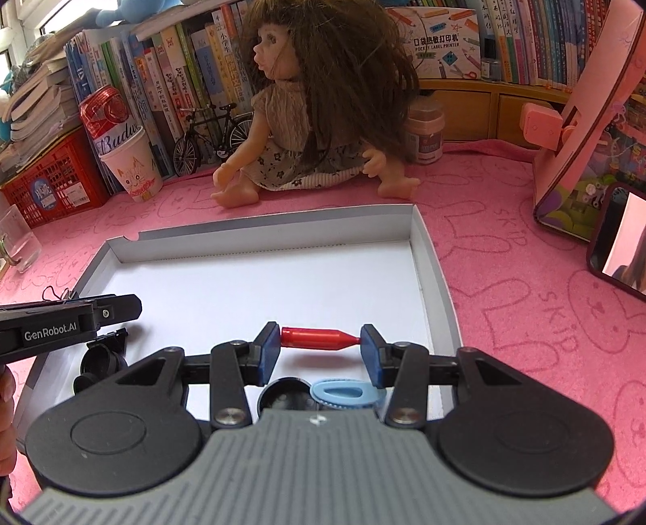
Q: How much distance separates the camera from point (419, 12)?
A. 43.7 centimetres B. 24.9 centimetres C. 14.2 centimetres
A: B
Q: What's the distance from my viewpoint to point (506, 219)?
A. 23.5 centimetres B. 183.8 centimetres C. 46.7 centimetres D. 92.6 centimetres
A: A
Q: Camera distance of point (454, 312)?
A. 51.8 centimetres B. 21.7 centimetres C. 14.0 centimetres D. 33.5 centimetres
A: C
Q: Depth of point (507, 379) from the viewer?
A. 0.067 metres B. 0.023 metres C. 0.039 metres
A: A
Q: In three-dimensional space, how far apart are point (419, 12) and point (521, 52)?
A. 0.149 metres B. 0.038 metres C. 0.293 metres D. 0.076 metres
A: A
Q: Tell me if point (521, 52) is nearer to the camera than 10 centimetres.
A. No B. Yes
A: A
